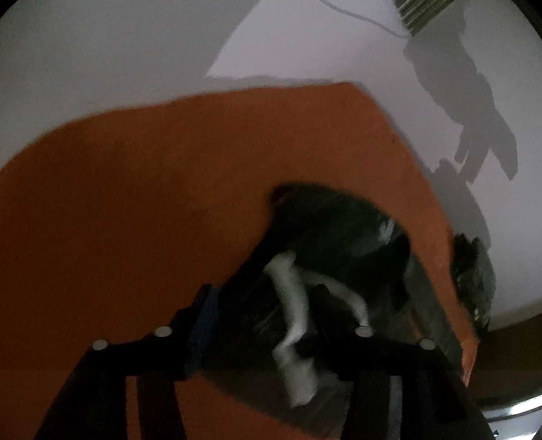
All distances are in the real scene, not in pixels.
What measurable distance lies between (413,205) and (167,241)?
2.338 ft

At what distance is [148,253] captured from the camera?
0.869 ft

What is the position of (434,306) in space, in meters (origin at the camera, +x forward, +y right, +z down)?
(0.474, 0.459, 0.235)

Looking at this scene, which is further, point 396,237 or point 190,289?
point 396,237

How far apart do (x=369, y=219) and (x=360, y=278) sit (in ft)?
0.373

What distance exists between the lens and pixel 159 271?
0.263 m

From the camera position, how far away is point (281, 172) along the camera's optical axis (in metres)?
0.419

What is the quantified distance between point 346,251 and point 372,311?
12.6cm

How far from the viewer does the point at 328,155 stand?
1.670ft

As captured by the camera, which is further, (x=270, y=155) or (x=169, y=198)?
(x=270, y=155)

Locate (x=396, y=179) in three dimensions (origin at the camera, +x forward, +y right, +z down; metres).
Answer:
(0.645, 0.408, -0.135)

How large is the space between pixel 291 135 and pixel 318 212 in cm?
21.6

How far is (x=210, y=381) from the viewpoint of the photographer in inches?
9.45

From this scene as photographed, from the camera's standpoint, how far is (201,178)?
341 millimetres

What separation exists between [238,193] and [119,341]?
28.4 cm

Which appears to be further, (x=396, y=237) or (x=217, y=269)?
(x=396, y=237)

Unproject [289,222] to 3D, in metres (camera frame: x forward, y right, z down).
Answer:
(0.345, 0.029, 0.004)

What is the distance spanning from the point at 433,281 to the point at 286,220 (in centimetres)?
56.8

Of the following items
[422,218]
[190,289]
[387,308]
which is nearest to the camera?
[190,289]

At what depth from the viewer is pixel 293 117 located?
512 millimetres

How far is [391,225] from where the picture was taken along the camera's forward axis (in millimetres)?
426

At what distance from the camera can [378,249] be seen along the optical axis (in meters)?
0.402

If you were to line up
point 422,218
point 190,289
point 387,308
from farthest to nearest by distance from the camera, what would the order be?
point 422,218, point 387,308, point 190,289
